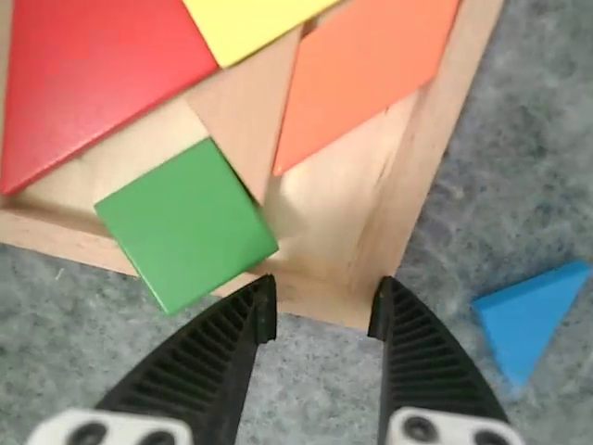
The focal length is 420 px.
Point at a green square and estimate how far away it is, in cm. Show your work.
Location: (186, 223)
Edges: (130, 261), (247, 191)
Size in the image = sqrt((247 - 130)**2 + (261 - 191)**2) = 136 px
True size ~ 3.7 cm
Depth = focal length * true size / size in the image = 420 * 3.7 / 136 = 11.4 cm
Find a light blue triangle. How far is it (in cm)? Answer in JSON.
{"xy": [528, 311], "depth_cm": 13.1}
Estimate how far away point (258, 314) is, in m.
0.12
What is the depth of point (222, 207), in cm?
11.3
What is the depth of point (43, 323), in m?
0.14
